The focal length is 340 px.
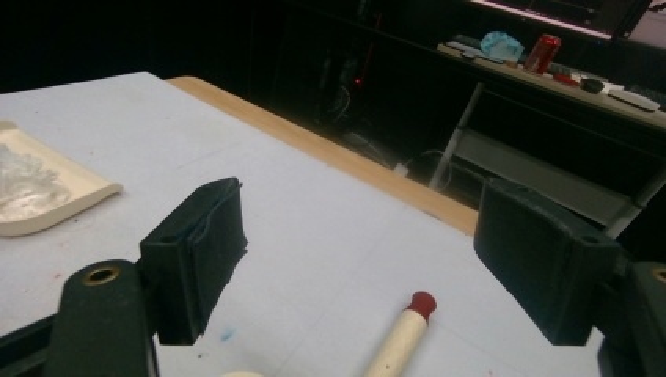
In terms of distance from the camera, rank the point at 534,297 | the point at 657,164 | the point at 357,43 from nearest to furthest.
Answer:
the point at 534,297 < the point at 657,164 < the point at 357,43

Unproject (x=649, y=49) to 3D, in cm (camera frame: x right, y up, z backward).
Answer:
(110.1, 48.2, -118.2)

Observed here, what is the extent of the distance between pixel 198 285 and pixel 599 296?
3.13 inches

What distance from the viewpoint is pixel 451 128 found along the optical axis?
166.9cm

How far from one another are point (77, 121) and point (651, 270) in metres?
0.547

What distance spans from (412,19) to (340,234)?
173.1 centimetres

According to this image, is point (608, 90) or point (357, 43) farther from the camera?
point (357, 43)

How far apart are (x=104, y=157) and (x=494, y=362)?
445mm

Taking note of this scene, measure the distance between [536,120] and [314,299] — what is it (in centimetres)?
151.2

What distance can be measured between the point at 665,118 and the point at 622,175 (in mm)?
475

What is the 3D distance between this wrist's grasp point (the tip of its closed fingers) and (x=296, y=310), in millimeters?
195

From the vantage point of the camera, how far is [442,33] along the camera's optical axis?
5.523 feet

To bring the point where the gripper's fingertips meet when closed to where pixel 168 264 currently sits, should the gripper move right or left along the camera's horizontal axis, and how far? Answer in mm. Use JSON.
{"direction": "left", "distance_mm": 40}

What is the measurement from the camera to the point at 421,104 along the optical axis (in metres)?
1.766

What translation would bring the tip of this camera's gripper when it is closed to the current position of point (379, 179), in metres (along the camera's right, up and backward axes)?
(0.061, 0.019, -0.397)

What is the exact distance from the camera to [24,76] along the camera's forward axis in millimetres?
1024

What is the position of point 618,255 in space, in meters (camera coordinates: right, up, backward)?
(0.055, -0.013, -0.065)

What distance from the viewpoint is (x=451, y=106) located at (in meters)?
1.638

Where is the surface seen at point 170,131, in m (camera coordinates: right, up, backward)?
(-0.221, 0.078, -0.463)

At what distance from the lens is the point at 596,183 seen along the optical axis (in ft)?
4.666

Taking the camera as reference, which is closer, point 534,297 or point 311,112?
point 534,297

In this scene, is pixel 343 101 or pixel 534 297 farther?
pixel 343 101

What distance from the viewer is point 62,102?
0.465m

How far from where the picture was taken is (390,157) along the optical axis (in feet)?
6.381

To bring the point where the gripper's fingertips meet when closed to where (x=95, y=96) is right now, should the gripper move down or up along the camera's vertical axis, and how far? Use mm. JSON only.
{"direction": "up", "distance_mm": 141}

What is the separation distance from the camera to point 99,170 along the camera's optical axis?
1.205ft

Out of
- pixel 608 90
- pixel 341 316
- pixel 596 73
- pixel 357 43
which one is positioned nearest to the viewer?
pixel 341 316
